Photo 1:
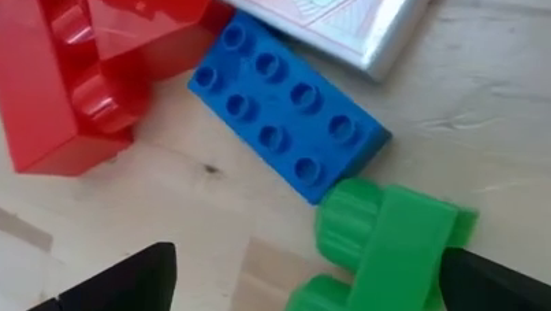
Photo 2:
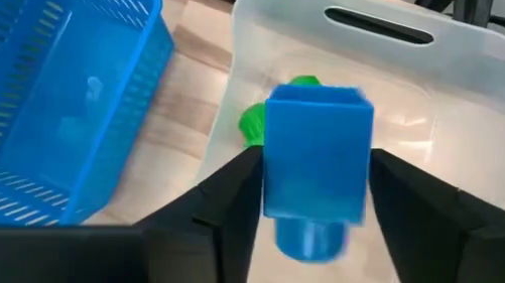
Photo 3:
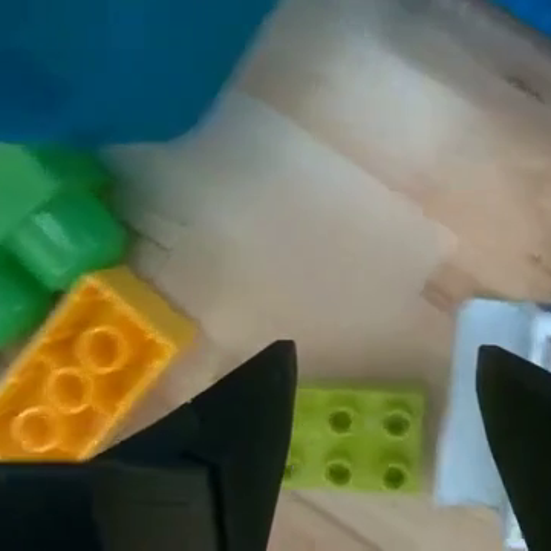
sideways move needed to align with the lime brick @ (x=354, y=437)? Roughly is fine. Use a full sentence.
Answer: Seen from the wrist camera, the lime brick @ (x=354, y=437) is offset from the fingertips by 6 millimeters to the left.
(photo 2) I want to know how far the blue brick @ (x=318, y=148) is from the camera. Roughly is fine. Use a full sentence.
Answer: The range from the camera to the blue brick @ (x=318, y=148) is 94 millimeters.
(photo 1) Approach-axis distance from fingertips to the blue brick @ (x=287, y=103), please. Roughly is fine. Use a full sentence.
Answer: The blue brick @ (x=287, y=103) lies ahead of the gripper tips, along the gripper axis, by 44 millimeters.
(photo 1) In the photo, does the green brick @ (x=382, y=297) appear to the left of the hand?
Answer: nope
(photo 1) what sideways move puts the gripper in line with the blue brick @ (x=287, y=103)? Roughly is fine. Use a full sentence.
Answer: Centering the tool tip on the blue brick @ (x=287, y=103) calls for a sideways translation of 4 millimeters to the left.
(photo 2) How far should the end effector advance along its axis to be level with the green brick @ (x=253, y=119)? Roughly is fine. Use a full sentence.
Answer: Counting only the direction the gripper points, the green brick @ (x=253, y=119) is ahead of the jaw tips by 86 millimeters.
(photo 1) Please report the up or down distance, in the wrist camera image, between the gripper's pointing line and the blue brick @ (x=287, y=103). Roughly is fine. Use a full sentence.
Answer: The vertical component of the blue brick @ (x=287, y=103)'s offset from the gripper axis, in the wrist image, is 31 millimeters up.
